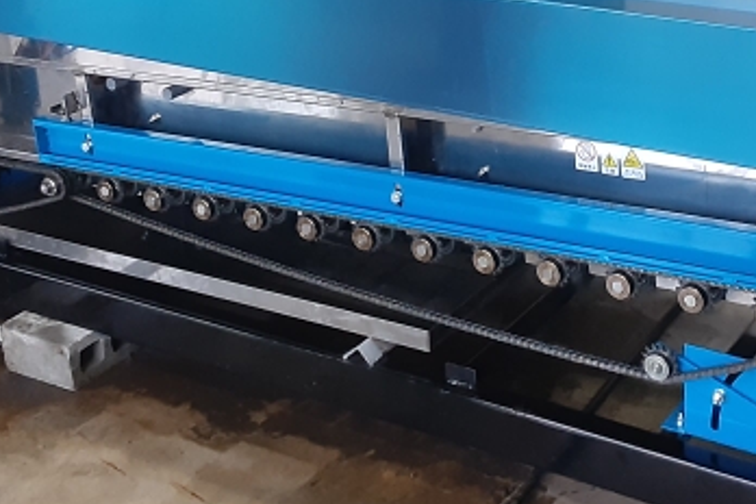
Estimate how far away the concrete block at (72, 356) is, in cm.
288.6
